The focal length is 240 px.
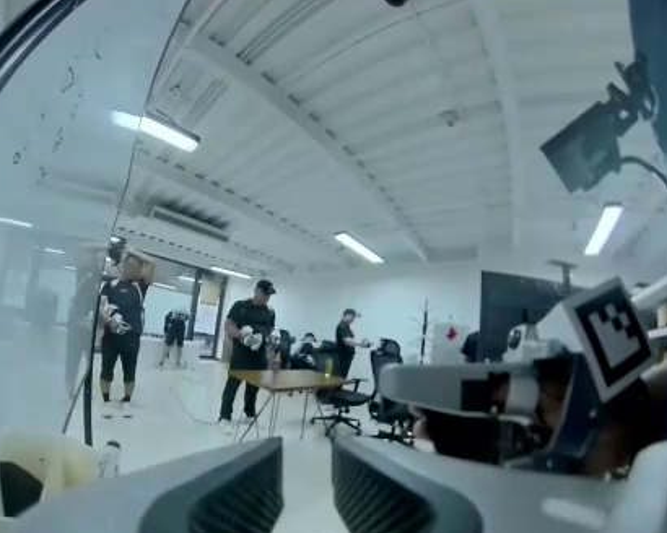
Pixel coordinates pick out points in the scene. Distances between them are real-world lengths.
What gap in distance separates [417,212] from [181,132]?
8.447ft

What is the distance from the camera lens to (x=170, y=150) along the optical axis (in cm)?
214.2

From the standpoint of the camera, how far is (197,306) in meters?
3.991

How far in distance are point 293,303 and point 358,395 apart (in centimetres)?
278.9

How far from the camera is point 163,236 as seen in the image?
3955 millimetres

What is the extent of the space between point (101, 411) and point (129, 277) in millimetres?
1303

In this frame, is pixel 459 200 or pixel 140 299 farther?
pixel 459 200

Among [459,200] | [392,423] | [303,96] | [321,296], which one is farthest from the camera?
[321,296]

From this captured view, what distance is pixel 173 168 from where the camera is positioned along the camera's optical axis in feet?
7.766

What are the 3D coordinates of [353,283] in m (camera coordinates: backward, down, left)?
(-4.586, 0.309, -0.380)

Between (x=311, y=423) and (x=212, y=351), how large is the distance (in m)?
2.663

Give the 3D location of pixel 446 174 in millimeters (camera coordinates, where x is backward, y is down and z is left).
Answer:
(-2321, -897, -1080)

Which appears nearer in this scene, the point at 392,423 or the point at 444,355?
the point at 392,423

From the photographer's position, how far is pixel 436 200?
8.981 feet

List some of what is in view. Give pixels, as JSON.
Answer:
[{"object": "whiteboard", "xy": [43, 231]}]

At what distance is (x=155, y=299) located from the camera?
3.763 m

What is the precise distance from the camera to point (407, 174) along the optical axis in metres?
2.425

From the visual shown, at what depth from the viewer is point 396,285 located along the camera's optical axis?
4.159m
